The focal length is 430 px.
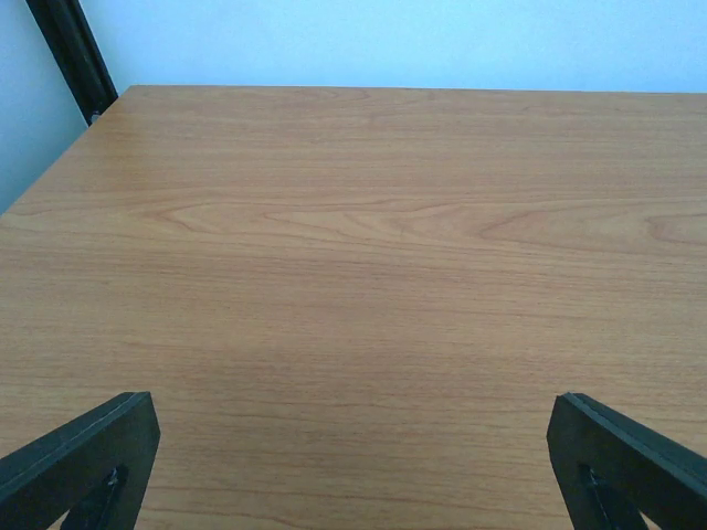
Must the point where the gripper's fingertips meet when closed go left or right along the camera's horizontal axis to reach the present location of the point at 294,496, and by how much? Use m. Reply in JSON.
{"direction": "left", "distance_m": 0.021}

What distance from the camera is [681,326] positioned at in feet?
0.707

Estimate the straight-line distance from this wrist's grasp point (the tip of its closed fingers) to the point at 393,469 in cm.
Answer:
8.6

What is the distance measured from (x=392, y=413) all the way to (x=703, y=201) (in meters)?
0.266

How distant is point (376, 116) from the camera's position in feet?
1.246

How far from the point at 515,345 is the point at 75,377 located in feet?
0.679

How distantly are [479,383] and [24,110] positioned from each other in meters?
0.409

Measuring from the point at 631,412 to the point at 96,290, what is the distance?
26.9cm

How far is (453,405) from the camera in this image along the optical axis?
18.6cm

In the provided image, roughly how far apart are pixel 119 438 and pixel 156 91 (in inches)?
16.58

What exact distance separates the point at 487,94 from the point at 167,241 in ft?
1.046

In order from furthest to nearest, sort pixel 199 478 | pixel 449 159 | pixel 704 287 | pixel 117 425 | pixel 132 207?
pixel 449 159
pixel 132 207
pixel 704 287
pixel 199 478
pixel 117 425

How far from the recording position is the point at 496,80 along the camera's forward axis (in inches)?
16.53

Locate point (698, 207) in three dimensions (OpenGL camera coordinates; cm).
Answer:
(23.3, 4.0, -28.5)

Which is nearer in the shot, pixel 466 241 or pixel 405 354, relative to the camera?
pixel 405 354

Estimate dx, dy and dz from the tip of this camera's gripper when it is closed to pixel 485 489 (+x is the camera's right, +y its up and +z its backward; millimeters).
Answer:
(51, -50, -67)

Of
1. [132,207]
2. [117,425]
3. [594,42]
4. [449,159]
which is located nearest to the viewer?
[117,425]

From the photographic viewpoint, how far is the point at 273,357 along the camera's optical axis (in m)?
0.204

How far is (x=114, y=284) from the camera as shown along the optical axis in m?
0.238

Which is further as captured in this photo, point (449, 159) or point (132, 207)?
point (449, 159)

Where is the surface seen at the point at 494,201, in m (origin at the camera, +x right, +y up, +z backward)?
(0.098, 0.044, -0.290)

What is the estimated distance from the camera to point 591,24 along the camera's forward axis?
1.241 feet

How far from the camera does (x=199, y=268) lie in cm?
24.6

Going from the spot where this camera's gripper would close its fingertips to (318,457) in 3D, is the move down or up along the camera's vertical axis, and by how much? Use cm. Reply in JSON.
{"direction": "down", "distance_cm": 4.1}

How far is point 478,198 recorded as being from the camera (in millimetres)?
292

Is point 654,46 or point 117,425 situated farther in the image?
point 654,46

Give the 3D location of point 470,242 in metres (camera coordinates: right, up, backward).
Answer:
(0.073, 0.015, -0.261)
